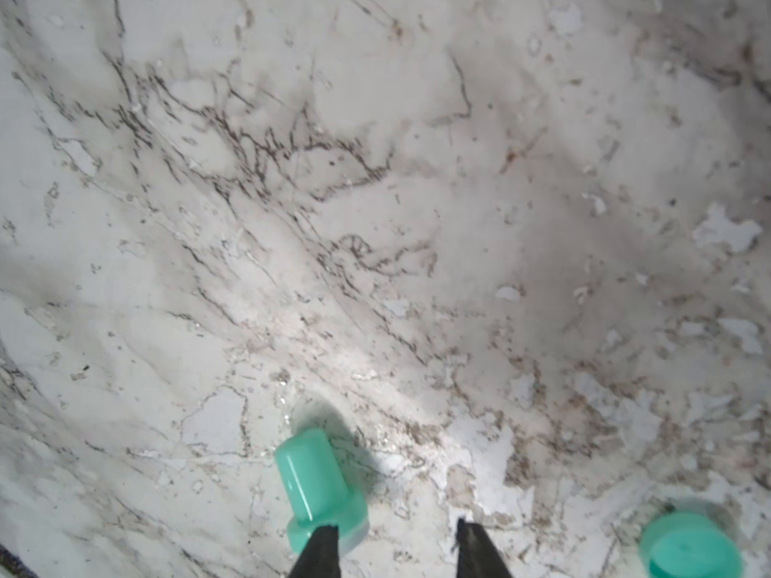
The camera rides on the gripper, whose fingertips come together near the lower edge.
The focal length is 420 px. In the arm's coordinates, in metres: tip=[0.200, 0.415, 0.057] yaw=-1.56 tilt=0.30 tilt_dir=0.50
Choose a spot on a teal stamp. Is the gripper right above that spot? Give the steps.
Teal stamp: at (318, 493)
Spot straight below the gripper: (410, 443)
Offset right in the image ≈ -0.026 m
Offset up in the image ≈ -0.009 m
Image right, in the arm's axes = (cos(yaw), sin(yaw)) = (cos(-1.56), sin(-1.56)) = (0.011, -1.000)
Image up, in the arm's axes = (-sin(yaw), cos(yaw)) = (1.000, 0.011)
Move = offset right × image right + offset up × image up = -0.026 × (0.011, -1.000) + (-0.009) × (1.000, 0.011) = (-0.009, 0.026) m
New position = tip + move = (0.200, 0.415) + (-0.009, 0.026) = (0.191, 0.441) m
Length of the move = √((-0.009)² + 0.026²) = 0.028 m
Lined up (within 0.02 m)? 0.028 ≥ 0.02, so no
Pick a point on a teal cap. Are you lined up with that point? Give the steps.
Teal cap: at (690, 558)
Spot straight below the gripper: (410, 443)
Offset right in the image ≈ 0.088 m
Offset up in the image ≈ -0.027 m
Image right, in the arm's axes = (cos(yaw), sin(yaw)) = (cos(-1.56), sin(-1.56)) = (0.011, -1.000)
Image up, in the arm's axes = (-sin(yaw), cos(yaw)) = (1.000, 0.011)
Move = offset right × image right + offset up × image up = 0.088 × (0.011, -1.000) + (-0.027) × (1.000, 0.011) = (-0.026, -0.088) m
New position = tip + move = (0.200, 0.415) + (-0.026, -0.088) = (0.174, 0.327) m
Length of the move = √((-0.026)² + (-0.088)²) = 0.092 m
Lined up (within 0.02 m)? 0.092 ≥ 0.02, so no
